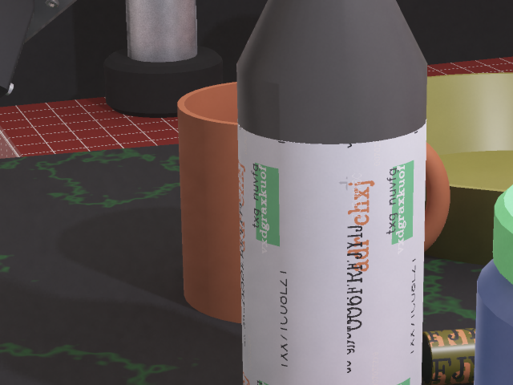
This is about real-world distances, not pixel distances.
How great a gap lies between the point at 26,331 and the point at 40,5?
0.486 ft

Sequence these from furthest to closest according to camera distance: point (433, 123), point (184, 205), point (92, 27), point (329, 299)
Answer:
point (92, 27), point (433, 123), point (184, 205), point (329, 299)

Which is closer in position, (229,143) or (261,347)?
(261,347)

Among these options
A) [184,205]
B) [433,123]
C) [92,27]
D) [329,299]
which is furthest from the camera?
[92,27]

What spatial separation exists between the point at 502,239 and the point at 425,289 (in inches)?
13.50

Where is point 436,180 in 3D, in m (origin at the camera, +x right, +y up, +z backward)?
(0.077, 0.005, -0.610)

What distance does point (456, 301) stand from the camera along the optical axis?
63.1 centimetres

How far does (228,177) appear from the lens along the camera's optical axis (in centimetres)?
59.4

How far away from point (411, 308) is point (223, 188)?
13.4cm

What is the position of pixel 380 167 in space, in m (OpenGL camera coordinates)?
(0.040, 0.008, -0.463)

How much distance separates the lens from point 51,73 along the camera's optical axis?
1.055 metres

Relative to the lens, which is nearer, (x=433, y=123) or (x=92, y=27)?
(x=433, y=123)

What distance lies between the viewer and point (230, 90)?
2.148ft

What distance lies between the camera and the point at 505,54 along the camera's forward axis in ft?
3.874

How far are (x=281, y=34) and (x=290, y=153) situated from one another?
0.126ft

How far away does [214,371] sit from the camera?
22.27 inches

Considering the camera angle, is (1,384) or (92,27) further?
(92,27)

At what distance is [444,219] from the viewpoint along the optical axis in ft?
2.024

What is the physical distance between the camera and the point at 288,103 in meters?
0.457

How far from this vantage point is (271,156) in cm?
46.6

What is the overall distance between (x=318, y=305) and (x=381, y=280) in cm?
2.3

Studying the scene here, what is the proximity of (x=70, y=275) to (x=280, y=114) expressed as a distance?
24.0 centimetres

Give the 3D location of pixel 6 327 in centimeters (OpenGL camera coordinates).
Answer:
(-10.8, -5.8, -61.2)
